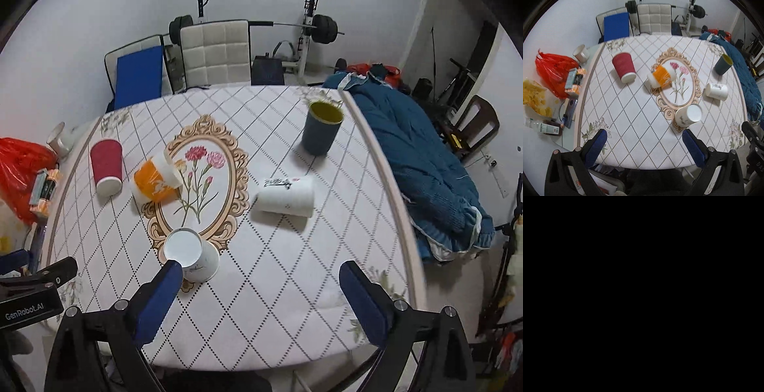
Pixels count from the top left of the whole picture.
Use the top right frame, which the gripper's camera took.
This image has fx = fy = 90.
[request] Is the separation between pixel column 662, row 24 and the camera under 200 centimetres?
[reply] Yes.
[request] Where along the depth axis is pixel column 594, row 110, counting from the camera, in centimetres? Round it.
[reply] 35 centimetres, roughly.
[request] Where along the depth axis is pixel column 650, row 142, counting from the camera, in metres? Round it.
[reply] 0.29 metres or so.
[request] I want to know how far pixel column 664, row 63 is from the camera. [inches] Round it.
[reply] The camera is 15 inches from pixel column 664, row 63.
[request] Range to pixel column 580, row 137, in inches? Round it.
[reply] It's 12 inches away.
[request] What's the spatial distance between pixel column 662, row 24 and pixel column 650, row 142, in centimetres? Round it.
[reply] Around 121 centimetres.
